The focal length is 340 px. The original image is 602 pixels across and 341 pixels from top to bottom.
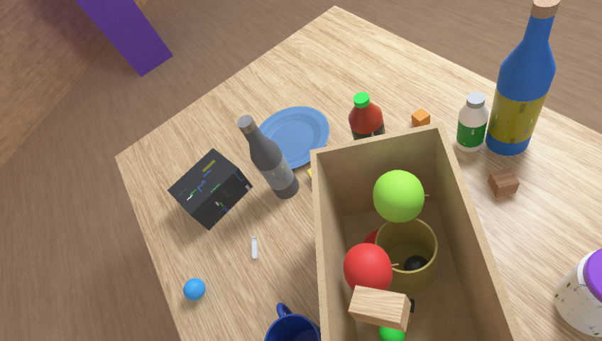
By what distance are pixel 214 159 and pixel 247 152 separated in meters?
0.12

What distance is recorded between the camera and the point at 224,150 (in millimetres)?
916

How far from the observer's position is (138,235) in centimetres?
172.4

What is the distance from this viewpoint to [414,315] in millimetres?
561

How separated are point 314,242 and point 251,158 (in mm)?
211

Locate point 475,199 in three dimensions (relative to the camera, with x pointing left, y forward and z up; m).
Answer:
(-0.327, 0.642, -0.055)

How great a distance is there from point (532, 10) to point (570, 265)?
39.0 cm

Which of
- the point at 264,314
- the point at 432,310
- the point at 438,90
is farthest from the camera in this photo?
the point at 438,90

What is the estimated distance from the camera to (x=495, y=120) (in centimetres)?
62.6

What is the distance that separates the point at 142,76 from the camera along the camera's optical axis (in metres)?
2.61

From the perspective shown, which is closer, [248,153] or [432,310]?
[432,310]

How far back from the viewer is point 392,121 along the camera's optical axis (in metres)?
0.80

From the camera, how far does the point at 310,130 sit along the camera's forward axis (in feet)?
2.82

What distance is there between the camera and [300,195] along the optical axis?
763 millimetres

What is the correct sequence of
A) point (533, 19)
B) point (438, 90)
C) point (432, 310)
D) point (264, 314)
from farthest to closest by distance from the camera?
point (438, 90), point (264, 314), point (432, 310), point (533, 19)

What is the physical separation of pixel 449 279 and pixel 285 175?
0.36 meters

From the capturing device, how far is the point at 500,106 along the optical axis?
23.37 inches

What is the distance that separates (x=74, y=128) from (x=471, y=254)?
9.180ft

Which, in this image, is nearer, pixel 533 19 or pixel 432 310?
pixel 533 19

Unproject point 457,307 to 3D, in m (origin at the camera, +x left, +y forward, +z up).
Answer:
(-0.251, 0.549, -0.221)

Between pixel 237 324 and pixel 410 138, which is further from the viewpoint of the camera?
pixel 237 324

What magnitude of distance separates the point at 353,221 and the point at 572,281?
1.143 feet

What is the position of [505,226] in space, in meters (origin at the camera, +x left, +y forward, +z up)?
(-0.359, 0.600, -0.098)
